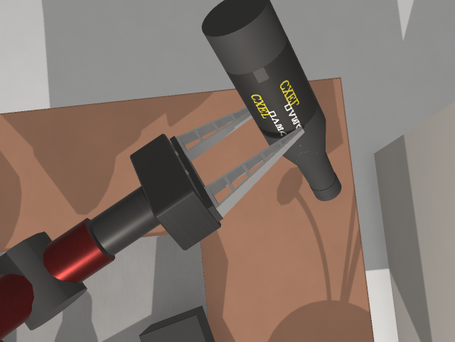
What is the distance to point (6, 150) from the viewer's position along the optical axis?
658 millimetres

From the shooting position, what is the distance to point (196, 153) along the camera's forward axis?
564mm

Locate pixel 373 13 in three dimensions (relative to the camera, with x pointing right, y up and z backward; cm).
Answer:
(39.1, 42.0, -153.5)

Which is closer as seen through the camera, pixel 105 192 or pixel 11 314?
pixel 11 314

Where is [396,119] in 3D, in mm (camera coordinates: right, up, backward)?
(442, 135, -1501)

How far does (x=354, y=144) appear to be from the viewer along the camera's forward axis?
1.497 metres

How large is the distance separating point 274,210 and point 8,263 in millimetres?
282

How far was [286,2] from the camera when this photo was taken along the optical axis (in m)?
1.546

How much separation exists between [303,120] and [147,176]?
0.150 metres

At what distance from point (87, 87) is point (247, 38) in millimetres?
1163

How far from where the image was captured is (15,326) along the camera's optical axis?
0.501 metres

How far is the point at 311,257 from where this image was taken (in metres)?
0.633

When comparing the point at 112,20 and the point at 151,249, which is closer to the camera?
the point at 151,249

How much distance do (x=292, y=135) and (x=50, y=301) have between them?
261 millimetres

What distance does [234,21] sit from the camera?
0.457 metres

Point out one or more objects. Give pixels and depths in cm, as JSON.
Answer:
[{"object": "bottle", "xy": [272, 85], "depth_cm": 48.1}]

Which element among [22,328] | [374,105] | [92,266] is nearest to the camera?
[92,266]

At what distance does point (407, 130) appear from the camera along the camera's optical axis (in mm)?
1496
